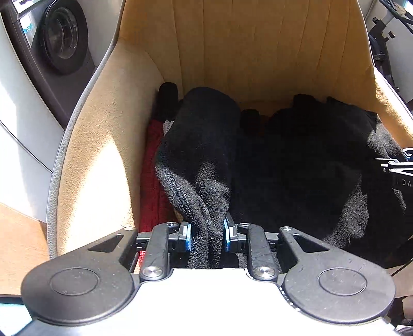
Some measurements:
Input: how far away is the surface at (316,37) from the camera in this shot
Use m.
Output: 0.239 meters
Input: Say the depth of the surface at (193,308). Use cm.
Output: 4.4 centimeters
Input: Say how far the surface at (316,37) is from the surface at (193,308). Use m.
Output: 0.390 meters
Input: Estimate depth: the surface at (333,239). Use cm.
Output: 19.7 centimeters
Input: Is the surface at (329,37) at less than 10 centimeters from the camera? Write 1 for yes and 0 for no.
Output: 0
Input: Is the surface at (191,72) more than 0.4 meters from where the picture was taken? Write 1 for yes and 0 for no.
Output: 0
